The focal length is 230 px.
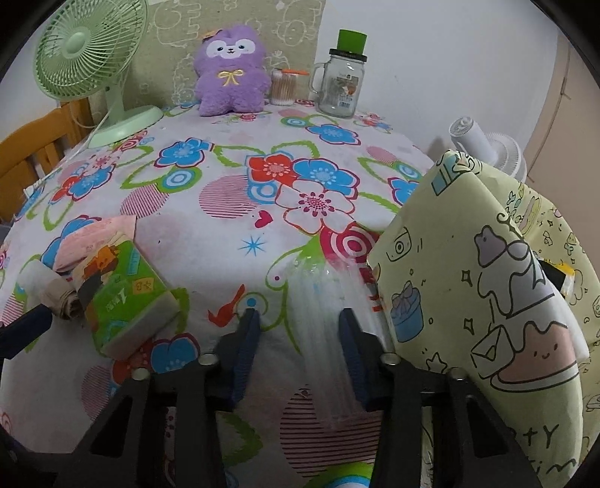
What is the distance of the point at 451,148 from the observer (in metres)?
0.63

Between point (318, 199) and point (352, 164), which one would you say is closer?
point (318, 199)

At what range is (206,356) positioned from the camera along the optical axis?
0.248 ft

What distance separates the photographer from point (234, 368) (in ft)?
0.24

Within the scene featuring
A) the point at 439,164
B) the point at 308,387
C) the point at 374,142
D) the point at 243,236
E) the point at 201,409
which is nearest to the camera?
the point at 201,409

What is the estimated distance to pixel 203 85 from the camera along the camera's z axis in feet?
0.97

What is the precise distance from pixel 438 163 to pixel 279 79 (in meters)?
0.42

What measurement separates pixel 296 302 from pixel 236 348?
5.8cm

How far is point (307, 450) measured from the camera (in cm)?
8.5

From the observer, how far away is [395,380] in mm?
64

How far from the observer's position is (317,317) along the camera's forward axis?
0.436ft

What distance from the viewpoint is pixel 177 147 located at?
0.25m

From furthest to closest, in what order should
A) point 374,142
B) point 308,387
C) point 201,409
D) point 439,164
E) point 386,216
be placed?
1. point 374,142
2. point 386,216
3. point 308,387
4. point 439,164
5. point 201,409

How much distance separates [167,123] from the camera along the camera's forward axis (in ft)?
1.02

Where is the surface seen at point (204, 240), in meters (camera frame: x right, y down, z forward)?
(-0.068, -0.012, 0.159)

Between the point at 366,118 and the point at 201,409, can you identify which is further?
the point at 366,118

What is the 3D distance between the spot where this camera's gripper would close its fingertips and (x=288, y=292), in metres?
0.02

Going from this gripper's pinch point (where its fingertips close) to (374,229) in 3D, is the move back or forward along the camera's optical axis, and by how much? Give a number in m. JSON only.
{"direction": "forward", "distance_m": 0.058}

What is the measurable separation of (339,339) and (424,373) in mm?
51

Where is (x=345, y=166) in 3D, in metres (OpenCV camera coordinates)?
(0.055, -0.105, 0.250)

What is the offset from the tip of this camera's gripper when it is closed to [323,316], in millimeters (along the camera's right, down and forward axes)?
(14, -1, 5)

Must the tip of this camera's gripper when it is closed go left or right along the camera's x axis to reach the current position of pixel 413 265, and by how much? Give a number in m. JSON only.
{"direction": "right", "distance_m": 0.054}

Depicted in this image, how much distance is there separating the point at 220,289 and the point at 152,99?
53.7cm

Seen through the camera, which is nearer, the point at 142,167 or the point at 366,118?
the point at 142,167

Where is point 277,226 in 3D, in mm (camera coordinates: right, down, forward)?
(-16, -24, 176)

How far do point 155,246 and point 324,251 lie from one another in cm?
12.7

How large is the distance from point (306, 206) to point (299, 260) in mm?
59
